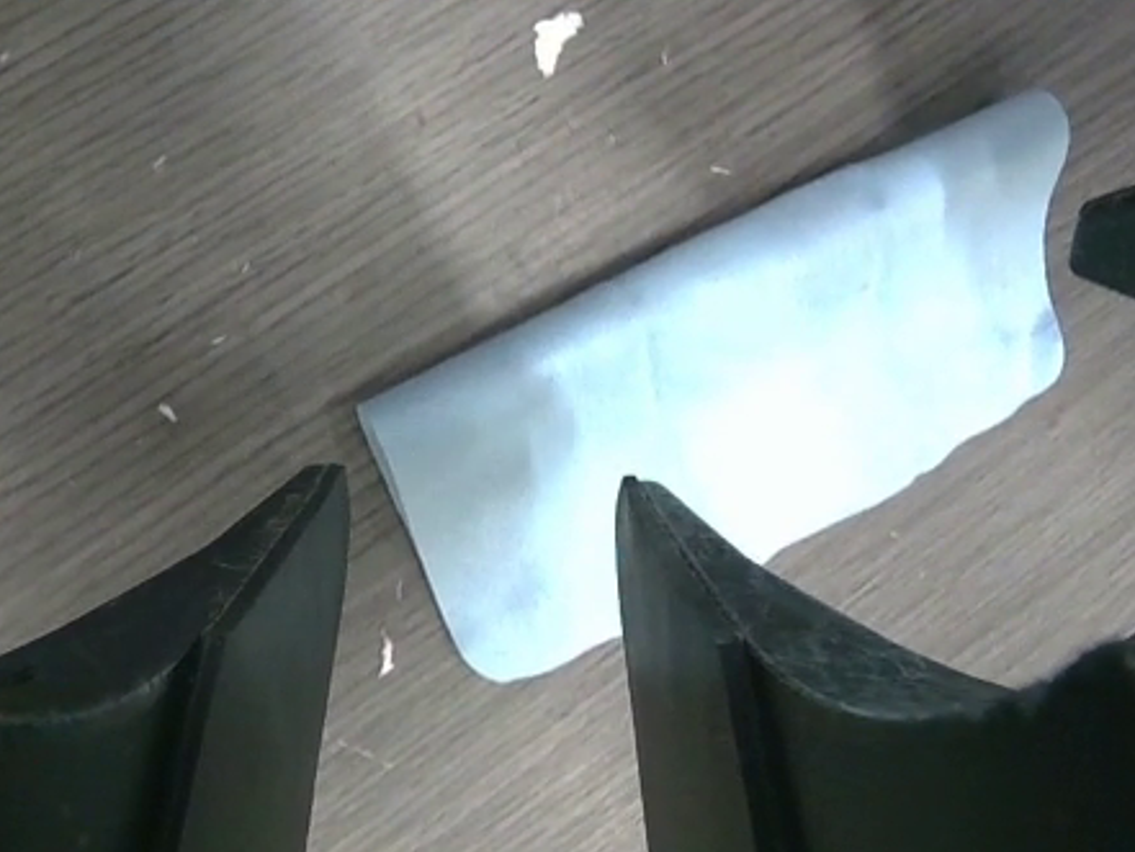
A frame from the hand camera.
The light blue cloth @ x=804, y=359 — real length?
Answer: Around 5.2 inches.
